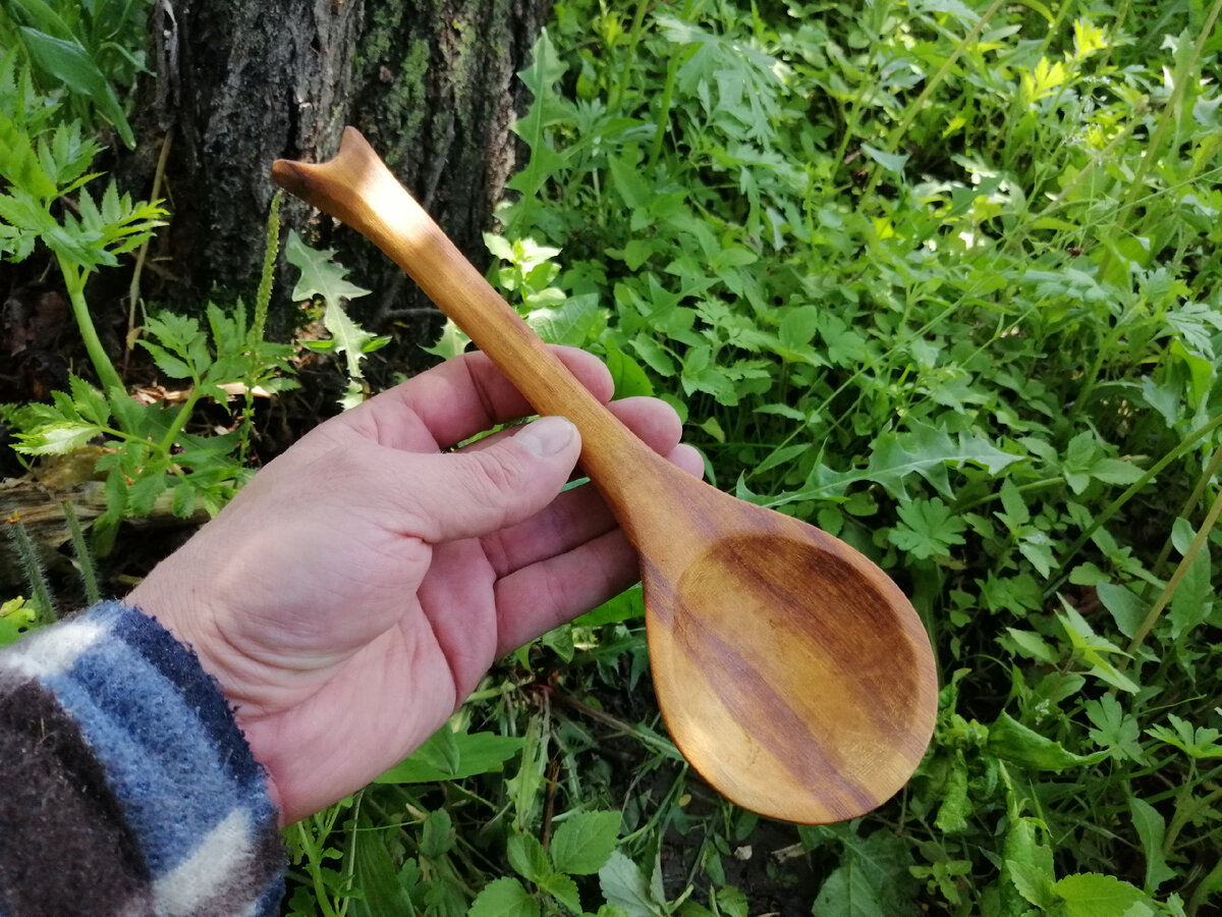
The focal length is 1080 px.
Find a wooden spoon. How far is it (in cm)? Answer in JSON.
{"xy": [708, 568], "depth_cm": 30.5}
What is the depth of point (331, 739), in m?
0.271
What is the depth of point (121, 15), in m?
0.356
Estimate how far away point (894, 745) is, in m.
0.290
